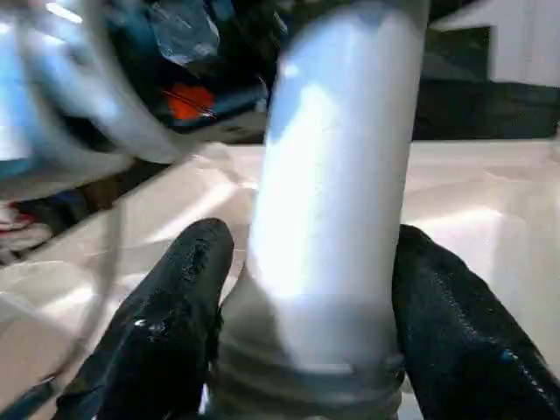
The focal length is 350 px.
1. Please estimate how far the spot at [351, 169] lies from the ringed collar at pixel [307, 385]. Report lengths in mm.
The distance is about 48 mm.
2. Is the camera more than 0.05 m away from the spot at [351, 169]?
yes
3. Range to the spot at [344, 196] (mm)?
Roughly 79 mm.
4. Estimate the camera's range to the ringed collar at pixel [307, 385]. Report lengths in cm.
I'd say 7.3 cm.
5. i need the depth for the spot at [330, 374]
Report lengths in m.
It's about 0.074 m away.
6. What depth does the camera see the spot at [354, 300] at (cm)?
Maybe 7.7 cm.
